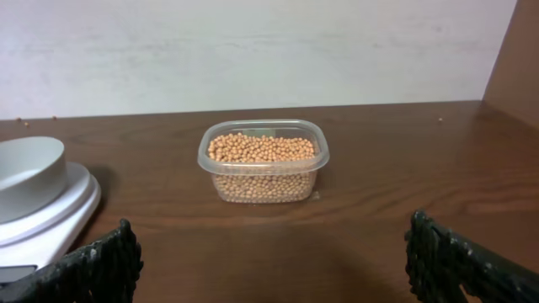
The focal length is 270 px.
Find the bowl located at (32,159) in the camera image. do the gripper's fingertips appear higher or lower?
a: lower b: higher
a
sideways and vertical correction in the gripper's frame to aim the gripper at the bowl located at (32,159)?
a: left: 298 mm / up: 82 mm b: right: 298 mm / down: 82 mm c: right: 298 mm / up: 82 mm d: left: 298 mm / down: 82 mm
d
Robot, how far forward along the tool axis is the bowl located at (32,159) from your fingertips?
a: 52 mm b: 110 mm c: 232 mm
c
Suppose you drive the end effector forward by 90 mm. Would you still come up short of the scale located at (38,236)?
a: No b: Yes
b
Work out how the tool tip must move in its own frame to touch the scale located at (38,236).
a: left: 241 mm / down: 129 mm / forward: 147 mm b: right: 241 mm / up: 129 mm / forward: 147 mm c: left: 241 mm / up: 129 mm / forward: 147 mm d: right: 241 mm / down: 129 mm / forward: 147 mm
a
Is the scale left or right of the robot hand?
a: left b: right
a
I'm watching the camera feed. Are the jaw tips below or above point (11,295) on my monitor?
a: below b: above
b
